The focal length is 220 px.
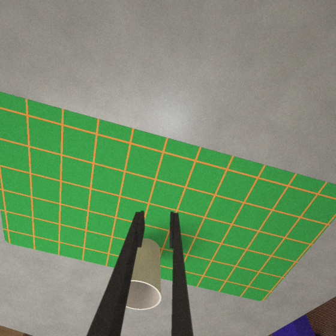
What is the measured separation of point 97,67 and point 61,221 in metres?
0.290

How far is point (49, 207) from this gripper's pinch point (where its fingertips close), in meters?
0.325

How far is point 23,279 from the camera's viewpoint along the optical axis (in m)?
0.517

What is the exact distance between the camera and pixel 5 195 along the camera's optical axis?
1.298ft

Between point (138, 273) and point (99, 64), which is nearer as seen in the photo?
point (99, 64)

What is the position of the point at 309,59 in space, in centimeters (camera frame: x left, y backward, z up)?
(-16.8, -26.3, 12.9)

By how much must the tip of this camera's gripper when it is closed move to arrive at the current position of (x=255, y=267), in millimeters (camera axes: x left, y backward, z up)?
(-184, -288, -163)

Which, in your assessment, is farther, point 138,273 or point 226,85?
point 138,273

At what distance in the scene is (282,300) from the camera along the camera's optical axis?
1.611 feet

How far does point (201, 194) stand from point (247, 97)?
163 mm

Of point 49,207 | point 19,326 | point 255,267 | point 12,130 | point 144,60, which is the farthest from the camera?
point 19,326

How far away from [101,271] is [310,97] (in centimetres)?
49.8

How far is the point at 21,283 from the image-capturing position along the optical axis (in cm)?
52.6

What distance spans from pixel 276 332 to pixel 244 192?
150.4cm

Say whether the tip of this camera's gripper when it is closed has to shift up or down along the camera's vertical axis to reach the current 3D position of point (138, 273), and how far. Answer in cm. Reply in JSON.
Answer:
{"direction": "down", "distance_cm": 13.0}

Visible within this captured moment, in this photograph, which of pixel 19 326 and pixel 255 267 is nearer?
pixel 255 267

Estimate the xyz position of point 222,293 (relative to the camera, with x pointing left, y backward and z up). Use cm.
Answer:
(-12.3, -49.3, -27.9)

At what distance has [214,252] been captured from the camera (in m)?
0.431

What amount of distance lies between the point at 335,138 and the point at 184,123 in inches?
8.30

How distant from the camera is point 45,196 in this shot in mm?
391

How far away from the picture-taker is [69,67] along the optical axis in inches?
11.21

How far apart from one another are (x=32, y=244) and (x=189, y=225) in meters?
0.327

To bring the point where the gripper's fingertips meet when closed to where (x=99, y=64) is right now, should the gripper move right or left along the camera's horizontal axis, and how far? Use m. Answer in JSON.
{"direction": "left", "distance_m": 0.079}

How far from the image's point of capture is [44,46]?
27.5 cm

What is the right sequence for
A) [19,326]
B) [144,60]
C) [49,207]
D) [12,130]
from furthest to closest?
[19,326]
[49,207]
[12,130]
[144,60]

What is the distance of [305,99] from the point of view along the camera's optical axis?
285 mm

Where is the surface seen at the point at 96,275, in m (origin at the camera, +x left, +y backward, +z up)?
(0.159, -0.492, -0.240)
